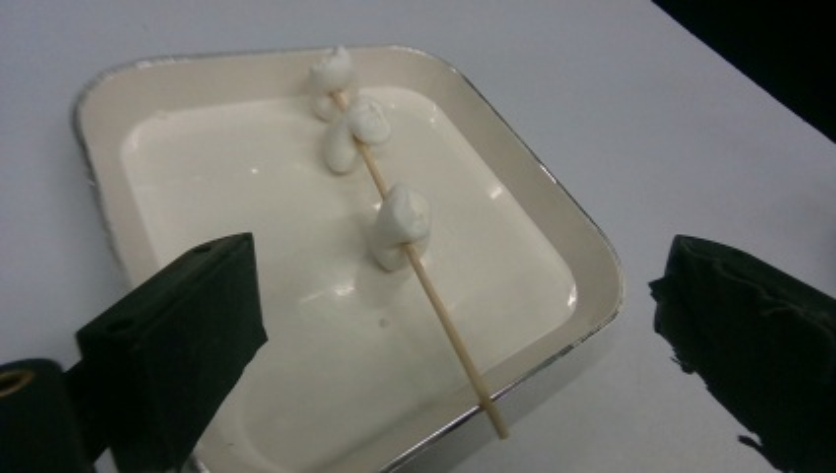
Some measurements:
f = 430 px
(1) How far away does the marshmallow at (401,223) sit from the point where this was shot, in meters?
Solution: That's 0.131 m.
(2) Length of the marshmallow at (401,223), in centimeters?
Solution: I make the marshmallow at (401,223) about 2.7 cm.
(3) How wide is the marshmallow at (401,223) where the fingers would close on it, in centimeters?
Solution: Around 1.7 cm, I'd say.
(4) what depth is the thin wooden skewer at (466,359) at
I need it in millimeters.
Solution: It's roughly 121 mm from the lens.
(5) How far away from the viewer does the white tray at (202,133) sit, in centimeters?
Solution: Approximately 15.6 cm.
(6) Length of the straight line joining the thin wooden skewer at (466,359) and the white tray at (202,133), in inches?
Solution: Straight line: 4.9 in.
